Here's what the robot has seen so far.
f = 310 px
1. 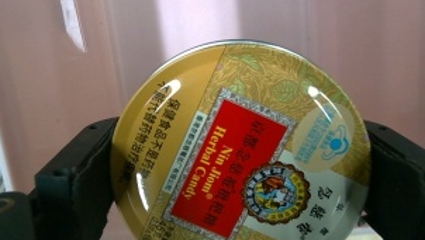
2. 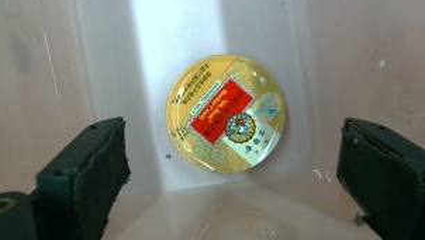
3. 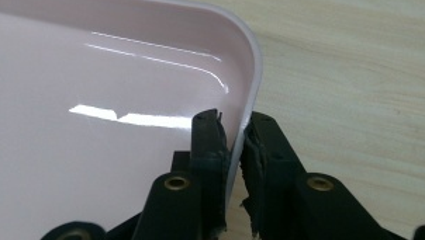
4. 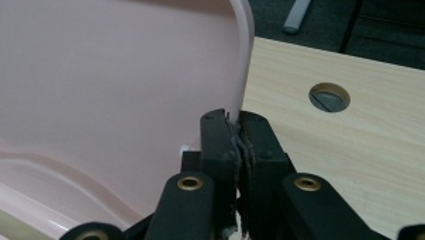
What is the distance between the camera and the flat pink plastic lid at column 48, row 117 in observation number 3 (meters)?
0.179
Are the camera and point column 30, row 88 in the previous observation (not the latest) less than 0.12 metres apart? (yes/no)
No
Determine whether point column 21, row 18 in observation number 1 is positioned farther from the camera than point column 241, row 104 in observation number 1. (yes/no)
Yes
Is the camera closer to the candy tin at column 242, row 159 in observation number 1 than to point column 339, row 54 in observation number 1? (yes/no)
Yes
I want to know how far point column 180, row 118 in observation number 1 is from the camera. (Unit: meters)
0.071
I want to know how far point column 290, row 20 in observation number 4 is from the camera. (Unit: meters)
1.423
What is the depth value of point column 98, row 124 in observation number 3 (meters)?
0.174
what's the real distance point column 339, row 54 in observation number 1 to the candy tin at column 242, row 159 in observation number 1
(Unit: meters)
0.177
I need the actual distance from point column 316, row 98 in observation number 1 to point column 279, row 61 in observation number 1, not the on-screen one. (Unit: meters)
0.012
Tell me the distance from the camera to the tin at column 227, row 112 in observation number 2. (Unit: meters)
0.177
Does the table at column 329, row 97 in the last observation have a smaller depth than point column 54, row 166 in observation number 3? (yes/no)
No
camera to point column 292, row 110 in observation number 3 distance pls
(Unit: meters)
0.206
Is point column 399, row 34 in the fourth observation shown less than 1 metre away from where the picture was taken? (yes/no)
No
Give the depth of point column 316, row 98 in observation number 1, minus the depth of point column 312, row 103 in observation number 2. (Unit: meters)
-0.132
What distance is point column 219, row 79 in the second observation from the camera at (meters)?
0.175
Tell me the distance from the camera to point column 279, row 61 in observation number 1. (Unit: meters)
0.067
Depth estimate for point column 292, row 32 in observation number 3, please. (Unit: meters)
0.219
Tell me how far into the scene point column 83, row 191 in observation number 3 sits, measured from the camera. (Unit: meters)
0.165
